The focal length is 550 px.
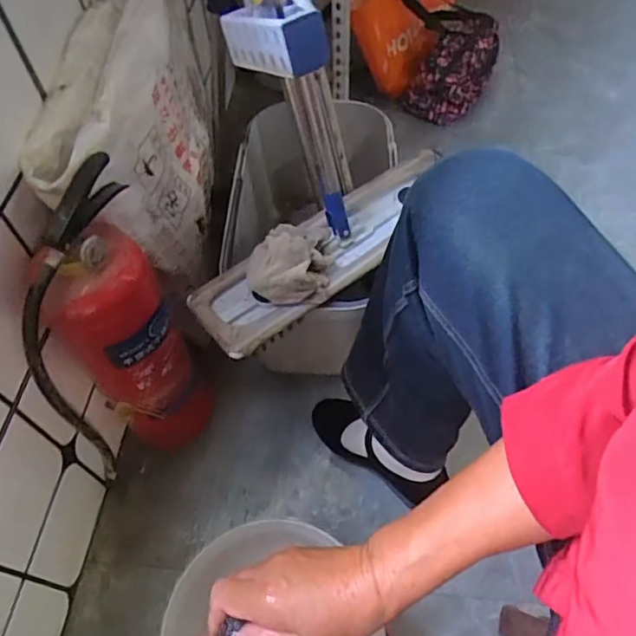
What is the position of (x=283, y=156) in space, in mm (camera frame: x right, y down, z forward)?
(-65, -306, 1046)

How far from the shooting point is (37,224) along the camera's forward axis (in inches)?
24.64

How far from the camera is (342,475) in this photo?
0.87 m

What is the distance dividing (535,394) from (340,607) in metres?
0.21

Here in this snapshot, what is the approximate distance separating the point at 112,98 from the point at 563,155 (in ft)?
3.28

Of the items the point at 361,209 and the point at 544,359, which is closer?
the point at 544,359

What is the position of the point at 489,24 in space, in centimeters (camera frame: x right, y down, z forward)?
(39.5, -67.4, 127.0)

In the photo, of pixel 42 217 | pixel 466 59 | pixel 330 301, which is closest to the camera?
pixel 42 217

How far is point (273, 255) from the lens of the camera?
0.68m

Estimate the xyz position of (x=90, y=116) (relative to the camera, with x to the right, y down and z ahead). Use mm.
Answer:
(-240, -213, 584)

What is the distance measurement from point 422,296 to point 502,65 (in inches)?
44.90

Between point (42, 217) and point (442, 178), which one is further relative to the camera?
point (42, 217)

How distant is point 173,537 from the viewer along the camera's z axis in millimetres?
834

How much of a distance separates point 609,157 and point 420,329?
0.96m

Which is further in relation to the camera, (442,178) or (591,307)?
(442,178)

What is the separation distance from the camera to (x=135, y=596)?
0.78 m

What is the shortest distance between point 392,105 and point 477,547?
1.11 metres

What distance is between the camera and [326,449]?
34.82 inches

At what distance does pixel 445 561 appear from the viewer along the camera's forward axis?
38.1 centimetres

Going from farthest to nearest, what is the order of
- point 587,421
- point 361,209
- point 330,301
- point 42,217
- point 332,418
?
point 332,418, point 361,209, point 330,301, point 42,217, point 587,421

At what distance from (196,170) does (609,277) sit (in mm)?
585

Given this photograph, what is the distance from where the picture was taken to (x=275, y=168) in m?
1.07

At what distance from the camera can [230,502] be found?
33.45 inches
